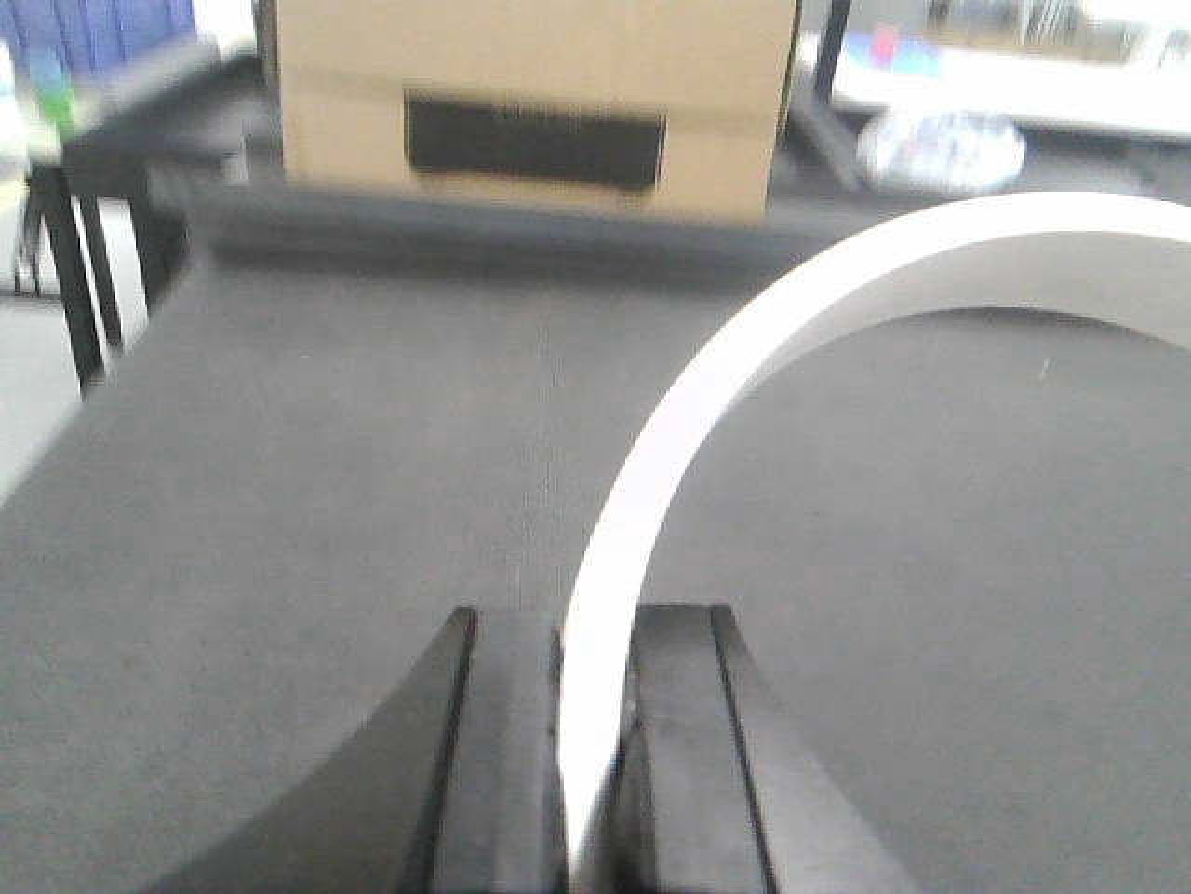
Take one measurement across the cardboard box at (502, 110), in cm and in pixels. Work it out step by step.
Physical span: about 46.4 cm
Edges: (283, 110), (780, 110)
Apparent span = 780 - 283 = 497 px
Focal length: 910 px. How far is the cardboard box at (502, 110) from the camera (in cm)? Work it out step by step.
Depth = focal length * physical span / apparent span = 910 * 46.4 / 497 = 85.0 cm
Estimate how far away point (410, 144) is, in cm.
86.8
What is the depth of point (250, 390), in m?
0.714
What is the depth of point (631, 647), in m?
0.098
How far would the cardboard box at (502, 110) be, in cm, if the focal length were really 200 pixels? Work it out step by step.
Depth = focal length * physical span / apparent span = 200 * 46.4 / 497 = 18.7 cm
